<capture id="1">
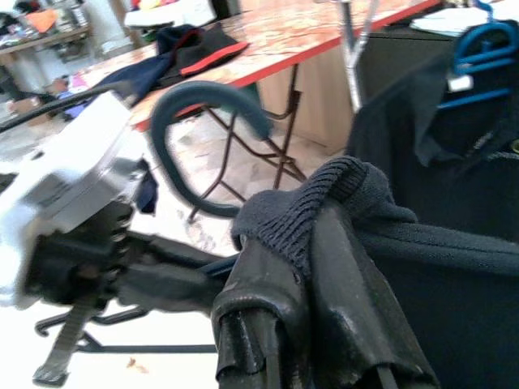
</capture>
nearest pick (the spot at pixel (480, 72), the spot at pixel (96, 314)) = The spot at pixel (96, 314)
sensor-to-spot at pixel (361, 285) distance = 6.0 cm
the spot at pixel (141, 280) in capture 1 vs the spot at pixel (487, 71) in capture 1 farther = The spot at pixel (487, 71) in capture 1
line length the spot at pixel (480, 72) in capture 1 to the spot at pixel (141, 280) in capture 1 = 45.4 cm
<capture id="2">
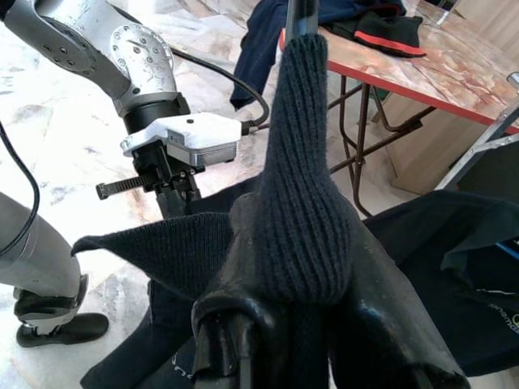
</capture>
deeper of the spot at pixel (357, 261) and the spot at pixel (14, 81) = The spot at pixel (14, 81)
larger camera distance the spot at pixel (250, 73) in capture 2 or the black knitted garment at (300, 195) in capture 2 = The spot at pixel (250, 73) in capture 2
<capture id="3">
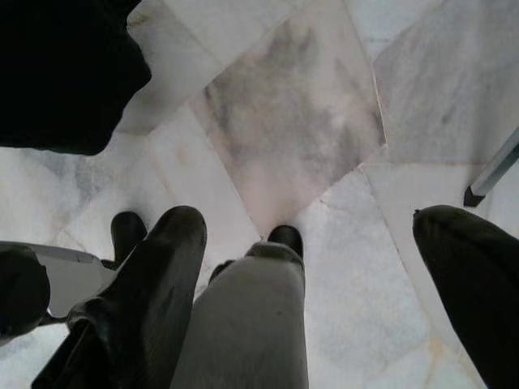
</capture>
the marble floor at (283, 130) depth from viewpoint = 63.3 cm
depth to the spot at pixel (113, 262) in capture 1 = 15.5 cm
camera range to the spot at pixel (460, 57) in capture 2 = 85.4 cm
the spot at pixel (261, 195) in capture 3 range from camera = 63.5 cm
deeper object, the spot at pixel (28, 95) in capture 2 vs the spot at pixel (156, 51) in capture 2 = The spot at pixel (28, 95) in capture 2
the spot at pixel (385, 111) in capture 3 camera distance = 61.4 cm
